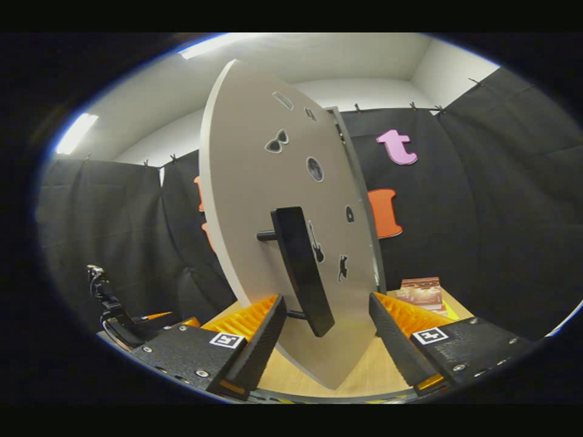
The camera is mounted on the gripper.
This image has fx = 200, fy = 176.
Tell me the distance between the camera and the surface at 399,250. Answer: The camera is 88.0 cm from the surface at 399,250.
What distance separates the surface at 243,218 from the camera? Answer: I'd say 14.4 cm.
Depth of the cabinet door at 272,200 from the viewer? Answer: It's roughly 17.9 cm from the lens.
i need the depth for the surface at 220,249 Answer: I'd estimate 12.6 cm.
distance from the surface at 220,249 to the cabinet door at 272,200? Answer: Somewhere around 7.5 cm.
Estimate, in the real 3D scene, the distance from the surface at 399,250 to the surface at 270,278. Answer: Just about 93.8 cm.
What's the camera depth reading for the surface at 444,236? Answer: 78.2 cm.
